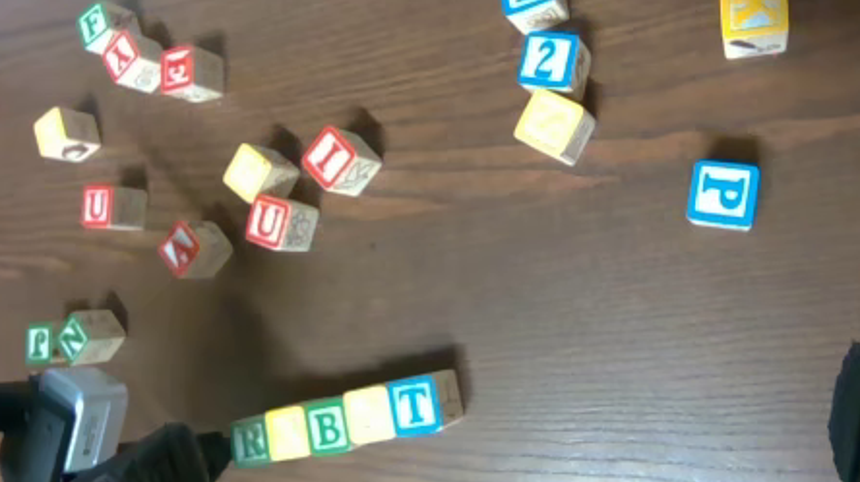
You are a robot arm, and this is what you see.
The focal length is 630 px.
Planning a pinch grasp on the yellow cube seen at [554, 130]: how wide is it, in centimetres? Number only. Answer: 3.7
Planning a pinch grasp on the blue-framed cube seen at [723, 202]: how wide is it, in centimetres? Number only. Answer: 3.0
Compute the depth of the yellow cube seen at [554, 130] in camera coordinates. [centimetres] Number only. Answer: 33.5
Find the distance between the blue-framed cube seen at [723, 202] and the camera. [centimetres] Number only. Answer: 30.0
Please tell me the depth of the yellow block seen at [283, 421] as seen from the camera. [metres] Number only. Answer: 0.383
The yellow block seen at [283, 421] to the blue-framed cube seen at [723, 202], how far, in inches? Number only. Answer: 11.2
